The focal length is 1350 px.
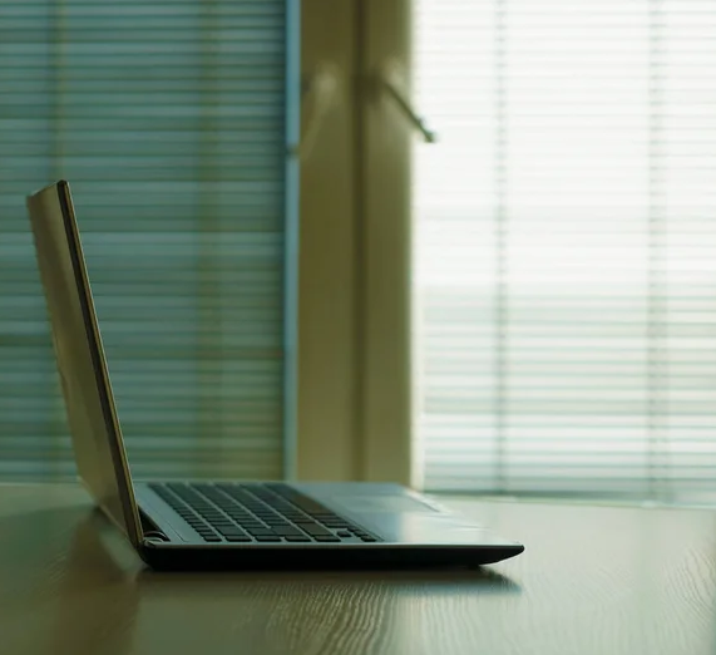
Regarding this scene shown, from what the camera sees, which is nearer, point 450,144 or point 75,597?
point 75,597

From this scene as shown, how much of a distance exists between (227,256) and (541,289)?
1.65 ft

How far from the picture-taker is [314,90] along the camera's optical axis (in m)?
2.09

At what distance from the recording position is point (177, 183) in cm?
218

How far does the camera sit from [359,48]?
6.90 ft

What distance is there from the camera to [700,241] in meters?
2.13

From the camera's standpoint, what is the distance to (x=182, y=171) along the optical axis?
85.6 inches

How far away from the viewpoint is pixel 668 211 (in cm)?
213

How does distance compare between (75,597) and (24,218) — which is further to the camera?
(24,218)

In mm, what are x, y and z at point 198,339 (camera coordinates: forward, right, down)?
(2178, -256, 19)

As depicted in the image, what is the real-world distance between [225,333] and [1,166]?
451 millimetres

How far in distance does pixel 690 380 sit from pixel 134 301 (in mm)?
894

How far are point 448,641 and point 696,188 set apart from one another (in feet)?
5.56

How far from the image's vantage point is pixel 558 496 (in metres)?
2.14

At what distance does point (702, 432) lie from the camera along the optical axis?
214 cm

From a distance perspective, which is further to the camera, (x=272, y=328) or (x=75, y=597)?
(x=272, y=328)

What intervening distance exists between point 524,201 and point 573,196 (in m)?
0.08

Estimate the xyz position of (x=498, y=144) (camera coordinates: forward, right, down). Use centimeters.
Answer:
(213, 22, -29)

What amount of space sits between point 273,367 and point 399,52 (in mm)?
534

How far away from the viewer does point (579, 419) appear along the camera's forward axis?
7.02ft

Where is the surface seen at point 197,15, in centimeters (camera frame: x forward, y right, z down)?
(216, -26, -50)
